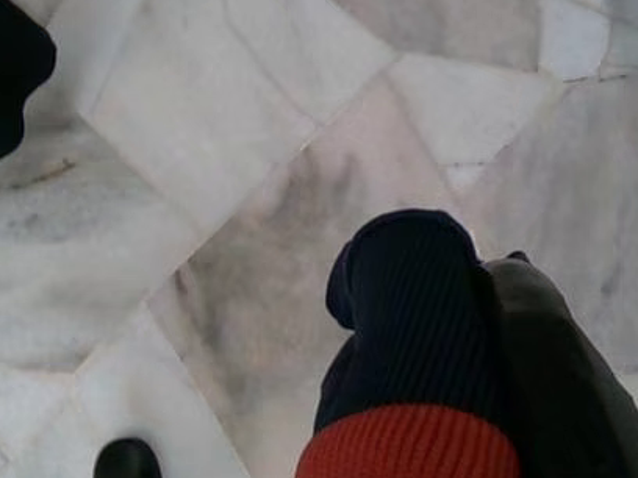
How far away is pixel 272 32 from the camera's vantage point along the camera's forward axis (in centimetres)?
75.8

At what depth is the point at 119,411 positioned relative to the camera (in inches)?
26.77

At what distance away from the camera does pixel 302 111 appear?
727 millimetres

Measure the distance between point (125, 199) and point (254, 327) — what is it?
8.50 inches

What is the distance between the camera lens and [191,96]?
75.7 cm

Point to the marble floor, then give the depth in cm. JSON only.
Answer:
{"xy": [252, 97], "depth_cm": 74.2}

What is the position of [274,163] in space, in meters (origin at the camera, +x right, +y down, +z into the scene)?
(-0.049, -0.086, 0.718)

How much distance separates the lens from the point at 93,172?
0.756 metres

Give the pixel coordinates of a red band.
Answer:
(404, 472)

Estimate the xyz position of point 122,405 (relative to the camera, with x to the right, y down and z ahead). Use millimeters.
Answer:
(-205, 175, 681)

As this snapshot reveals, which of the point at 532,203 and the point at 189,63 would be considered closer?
the point at 532,203

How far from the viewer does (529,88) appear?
2.245 feet

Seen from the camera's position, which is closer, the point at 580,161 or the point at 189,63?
the point at 580,161

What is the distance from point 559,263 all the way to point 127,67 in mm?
554

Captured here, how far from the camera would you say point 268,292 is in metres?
0.683

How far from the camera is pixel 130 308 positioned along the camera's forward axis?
0.706 m

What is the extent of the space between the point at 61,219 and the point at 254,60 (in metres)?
0.290

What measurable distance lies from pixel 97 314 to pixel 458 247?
27.21 inches
